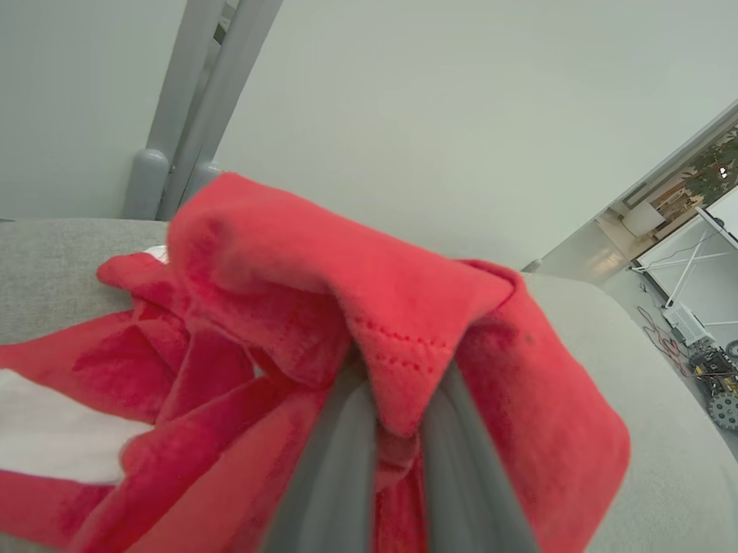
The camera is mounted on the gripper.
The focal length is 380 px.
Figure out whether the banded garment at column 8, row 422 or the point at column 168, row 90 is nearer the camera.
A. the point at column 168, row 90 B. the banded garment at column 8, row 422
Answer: B
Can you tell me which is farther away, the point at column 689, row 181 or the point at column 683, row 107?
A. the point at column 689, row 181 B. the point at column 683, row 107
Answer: A
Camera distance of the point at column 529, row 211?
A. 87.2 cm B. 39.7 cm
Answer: A
